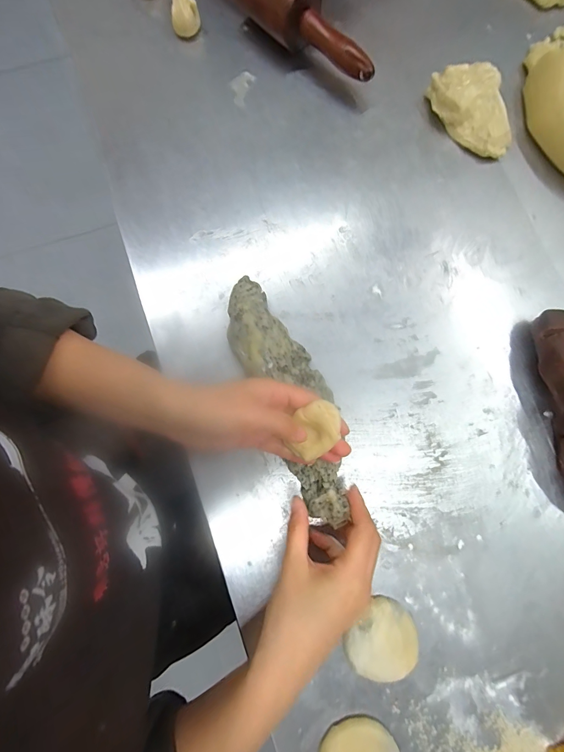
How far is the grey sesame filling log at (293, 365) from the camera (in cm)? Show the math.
Opposite edges: (235, 283), (349, 521)
Physical size ≈ 25.1 cm
Size in the image = sqrt((349 - 235)^2 + (521 - 283)^2) = 264 px
Focal length ≈ 350 px
Distance = focal length * physical size / size in the image = 350 * 25.1 / 264 = 33.3 cm
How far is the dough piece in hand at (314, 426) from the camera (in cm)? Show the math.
Opposite edges: (314, 400), (314, 462)
Physical size ≈ 5.2 cm
Size in the image = 462 - 400 = 62 px
Distance = focal length * physical size / size in the image = 350 * 5.2 / 62 = 29.4 cm
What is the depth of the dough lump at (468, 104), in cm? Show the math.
Opposite edges: (480, 62), (480, 157)
Physical size ≈ 10.9 cm
Size in the image = 157 - 62 = 95 px
Distance = focal length * physical size / size in the image = 350 * 10.9 / 95 = 40.2 cm
